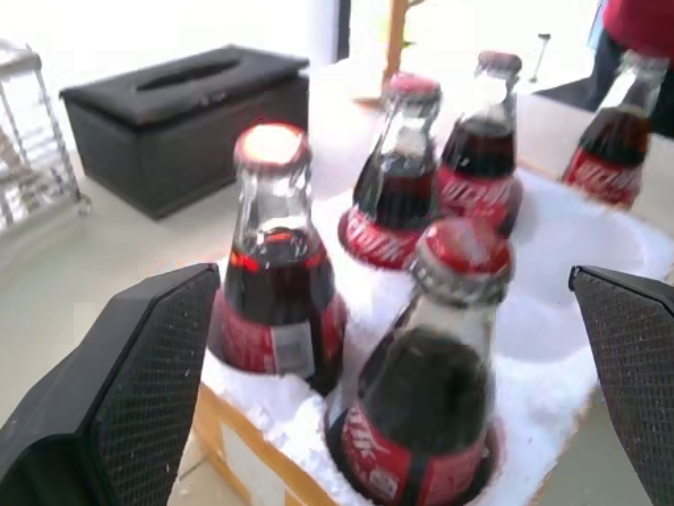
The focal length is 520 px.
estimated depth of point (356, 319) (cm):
24.9
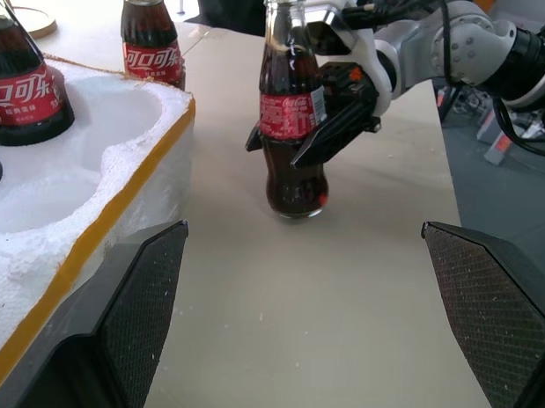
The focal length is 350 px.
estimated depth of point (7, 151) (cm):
23.8
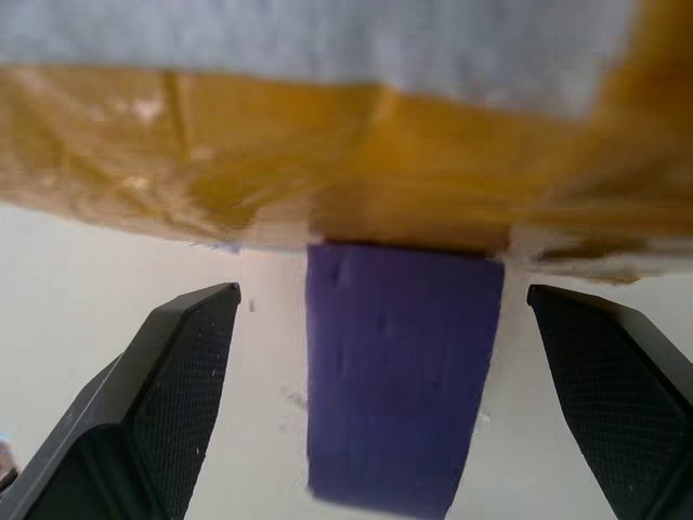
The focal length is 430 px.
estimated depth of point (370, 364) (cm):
8.4
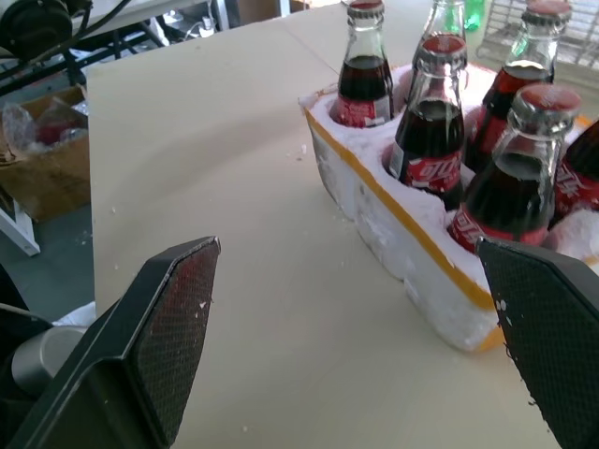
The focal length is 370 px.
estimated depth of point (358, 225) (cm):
34.0
